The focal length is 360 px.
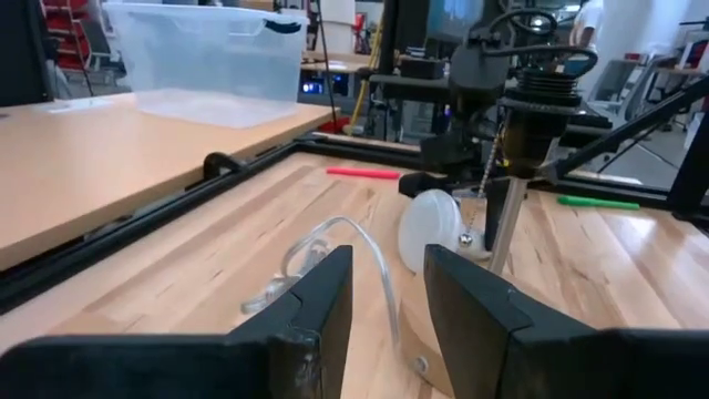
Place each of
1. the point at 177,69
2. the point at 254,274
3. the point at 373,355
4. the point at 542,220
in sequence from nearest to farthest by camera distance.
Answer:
the point at 373,355 → the point at 254,274 → the point at 542,220 → the point at 177,69

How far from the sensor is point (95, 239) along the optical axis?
0.382 meters

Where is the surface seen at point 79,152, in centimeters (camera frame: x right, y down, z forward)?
(-48.8, -8.7, 62.1)

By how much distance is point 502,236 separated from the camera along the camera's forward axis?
0.284 m

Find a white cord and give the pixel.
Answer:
(378, 264)

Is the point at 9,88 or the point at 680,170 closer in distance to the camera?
the point at 680,170

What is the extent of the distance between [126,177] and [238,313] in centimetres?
34.8

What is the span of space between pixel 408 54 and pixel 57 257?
967 millimetres

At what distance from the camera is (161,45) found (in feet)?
2.727

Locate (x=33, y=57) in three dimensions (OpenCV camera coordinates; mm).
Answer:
(-829, -372, 909)

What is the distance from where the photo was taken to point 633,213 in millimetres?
584

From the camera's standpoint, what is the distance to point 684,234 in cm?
52.2

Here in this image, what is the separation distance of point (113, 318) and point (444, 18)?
3.422 ft

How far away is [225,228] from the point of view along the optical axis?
1.490 ft

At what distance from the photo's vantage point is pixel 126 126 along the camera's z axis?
31.66 inches

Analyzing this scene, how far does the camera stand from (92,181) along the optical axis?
1.673 ft

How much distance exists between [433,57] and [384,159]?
0.489 metres

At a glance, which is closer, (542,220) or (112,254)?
(112,254)
